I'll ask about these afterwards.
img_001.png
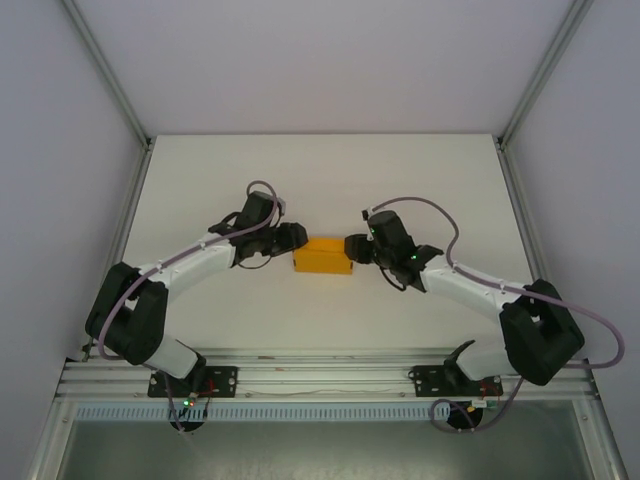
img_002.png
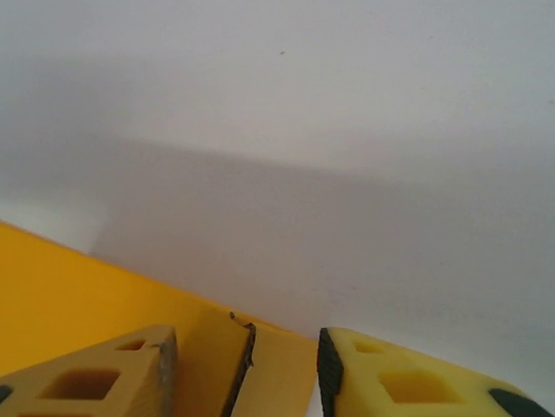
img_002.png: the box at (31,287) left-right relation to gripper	left
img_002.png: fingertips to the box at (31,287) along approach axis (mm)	33
